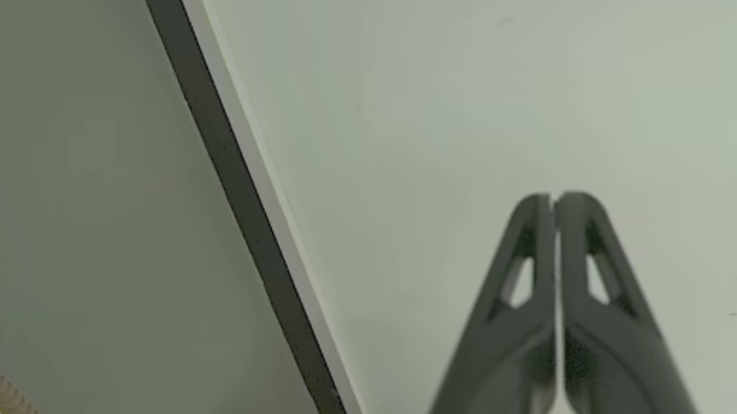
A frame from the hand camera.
Q1. Measure the straight-line distance from the spot at <532, 80> to the spot at <561, 37>. (Unit: m)
A1. 0.057 m

Q2. Measure the straight-line distance from the spot at <278, 403> to the spot at <465, 143>. (Unit: m)
A2. 0.440 m

Q3. Measure the straight-line distance from the spot at <486, 30> to the spot at <499, 158>. (Unit: m)
A3. 0.147 m

Q4. From the camera, how far is the spot at <353, 107> in m?
A4. 0.781 m

Q5. Depth to the spot at <499, 158>, please. (Unit: m)
A5. 0.759 m

Q6. I want the depth gap: how far behind the spot at <561, 37> is the spot at <278, 403> in m?
A6. 0.299 m

Q7. Checking: how far is the spot at <486, 30> from my camera right now in m?
A7. 0.687 m

